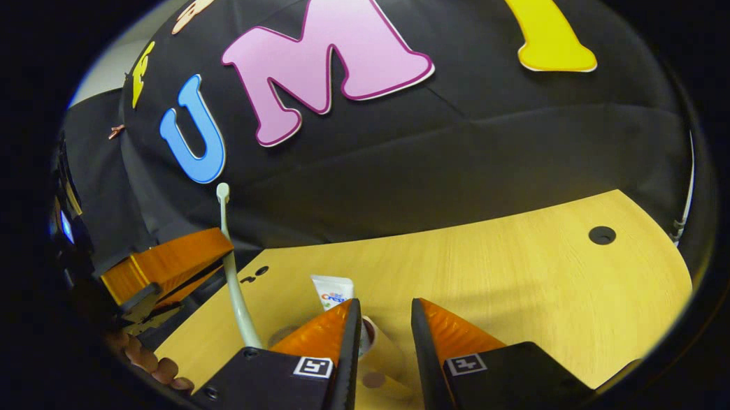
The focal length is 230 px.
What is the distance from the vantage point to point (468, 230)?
0.407 meters

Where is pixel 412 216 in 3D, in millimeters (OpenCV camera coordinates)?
(97, 28, 455)

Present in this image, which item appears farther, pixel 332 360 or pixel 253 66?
pixel 253 66

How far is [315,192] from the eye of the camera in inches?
18.70

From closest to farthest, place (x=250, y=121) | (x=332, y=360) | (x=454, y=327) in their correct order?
(x=332, y=360) → (x=454, y=327) → (x=250, y=121)

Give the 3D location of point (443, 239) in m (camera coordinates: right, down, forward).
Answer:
(0.153, 0.077, 0.415)

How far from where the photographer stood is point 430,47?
0.238 meters

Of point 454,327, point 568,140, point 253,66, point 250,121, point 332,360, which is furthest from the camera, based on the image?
point 250,121

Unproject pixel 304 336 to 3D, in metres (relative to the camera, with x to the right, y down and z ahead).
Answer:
(-0.033, 0.077, 0.096)

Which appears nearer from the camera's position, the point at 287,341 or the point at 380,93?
the point at 287,341

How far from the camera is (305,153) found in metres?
0.411

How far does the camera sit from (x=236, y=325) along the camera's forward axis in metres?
0.383

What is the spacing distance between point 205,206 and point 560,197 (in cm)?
95.5

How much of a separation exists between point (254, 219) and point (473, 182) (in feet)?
1.936

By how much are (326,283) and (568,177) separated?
0.439 meters

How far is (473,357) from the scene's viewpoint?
62 mm

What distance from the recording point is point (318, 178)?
0.445m

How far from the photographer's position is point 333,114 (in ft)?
1.136

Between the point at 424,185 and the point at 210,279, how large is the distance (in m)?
0.975

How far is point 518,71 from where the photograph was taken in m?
0.216

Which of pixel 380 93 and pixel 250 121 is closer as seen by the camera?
pixel 380 93

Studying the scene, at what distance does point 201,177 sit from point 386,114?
566 mm

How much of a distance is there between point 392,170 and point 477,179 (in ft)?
0.501
